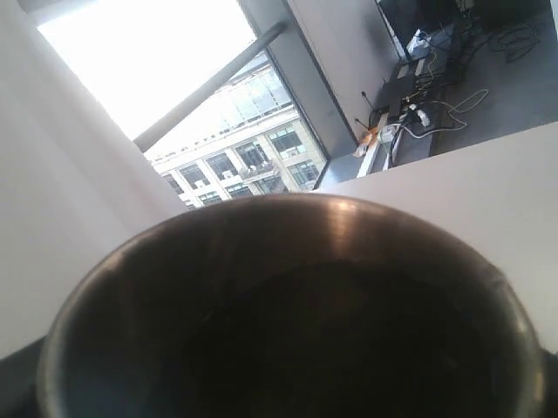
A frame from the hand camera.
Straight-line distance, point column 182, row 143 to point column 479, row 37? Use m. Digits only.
2.25

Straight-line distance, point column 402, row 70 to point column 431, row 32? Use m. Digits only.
0.40

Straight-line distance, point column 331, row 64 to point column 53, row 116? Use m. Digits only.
1.94

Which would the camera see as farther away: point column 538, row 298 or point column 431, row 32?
point column 431, row 32

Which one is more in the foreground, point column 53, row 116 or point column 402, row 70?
point column 53, row 116

